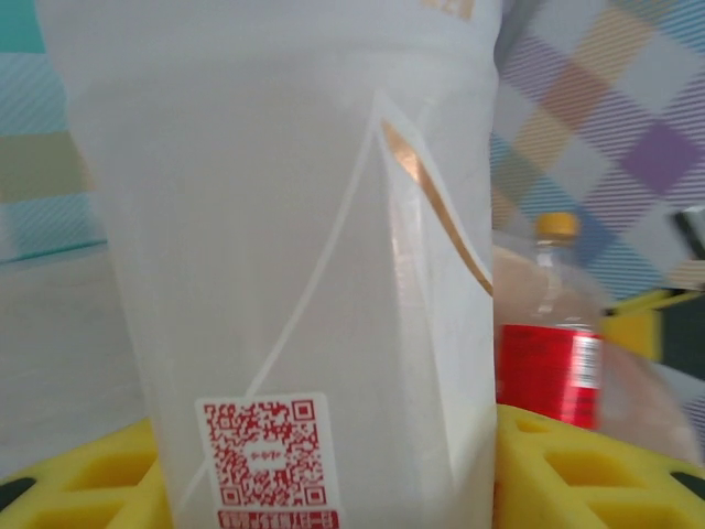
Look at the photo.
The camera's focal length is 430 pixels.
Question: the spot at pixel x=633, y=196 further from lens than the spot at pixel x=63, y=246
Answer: Yes.

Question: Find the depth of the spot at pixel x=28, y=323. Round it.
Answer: 49 centimetres.

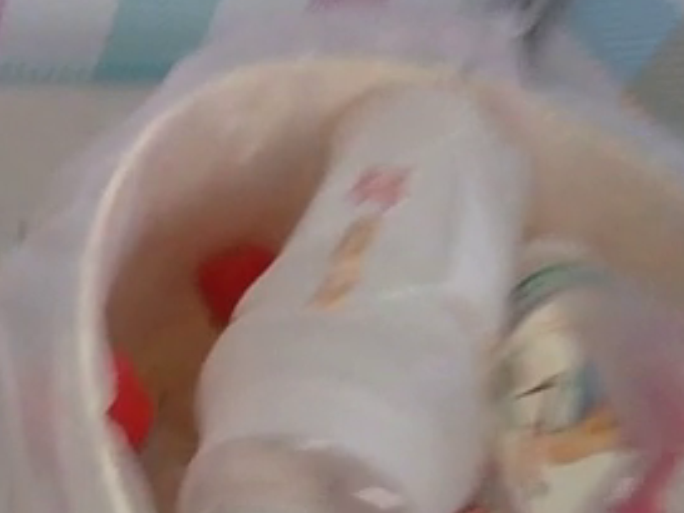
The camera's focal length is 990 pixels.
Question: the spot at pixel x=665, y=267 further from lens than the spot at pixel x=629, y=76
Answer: No.

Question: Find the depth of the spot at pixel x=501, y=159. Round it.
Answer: 31 centimetres.

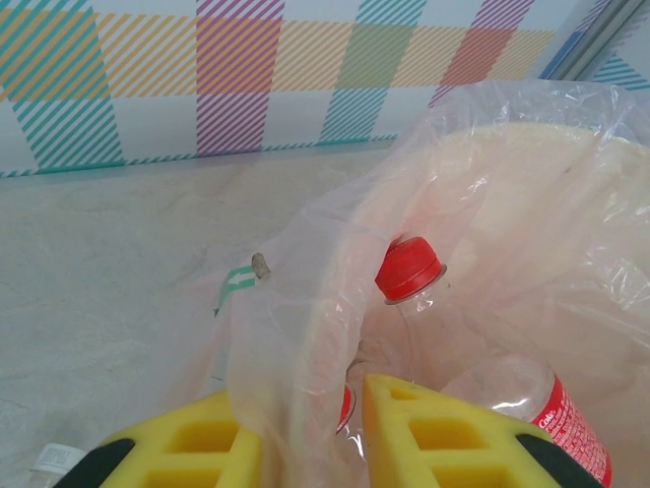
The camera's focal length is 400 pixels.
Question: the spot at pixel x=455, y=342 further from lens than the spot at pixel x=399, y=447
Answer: Yes.

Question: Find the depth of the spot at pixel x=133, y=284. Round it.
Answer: 39 centimetres.

